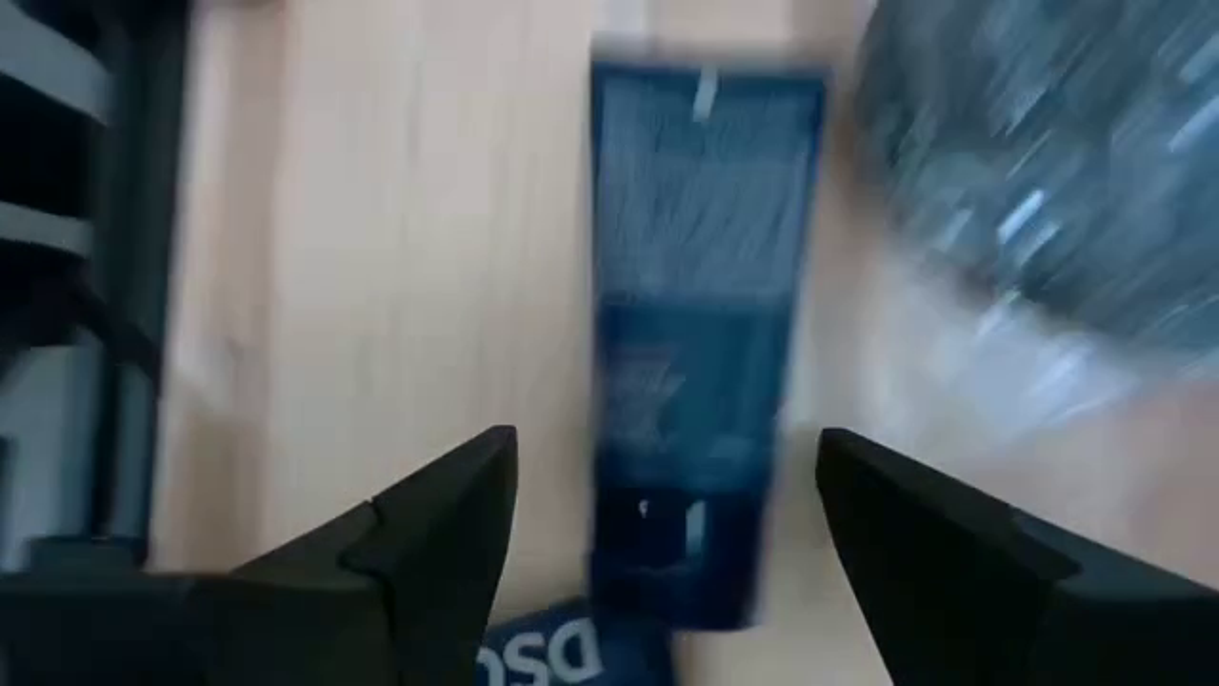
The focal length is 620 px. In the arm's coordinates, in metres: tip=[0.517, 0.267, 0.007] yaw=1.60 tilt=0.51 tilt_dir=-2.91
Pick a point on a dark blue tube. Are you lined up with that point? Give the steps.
Dark blue tube: at (703, 343)
Spot straight below the gripper: (670, 451)
Offset right in the picture ≈ 0.006 m
Offset up in the picture ≈ 0.018 m
Picture right, in the arm's axes = (cos(yaw), sin(yaw)) = (cos(1.60), sin(1.60)) = (-0.029, 1.000)
Picture up, in the arm's axes = (-sin(yaw), cos(yaw)) = (-1.000, -0.029)
Move = offset right * picture right + offset up * picture up = 0.006 * (-0.029, 1.000) + 0.018 * (-1.000, -0.029) = (-0.018, 0.005) m
New position = tip + move = (0.517, 0.267) + (-0.018, 0.005) = (0.499, 0.272) m
Distance to move = sqrt((-0.018)^2 + 0.005^2) = 0.019 m
Lined up (within 0.02 m)? 0.019 < 0.02, so yes
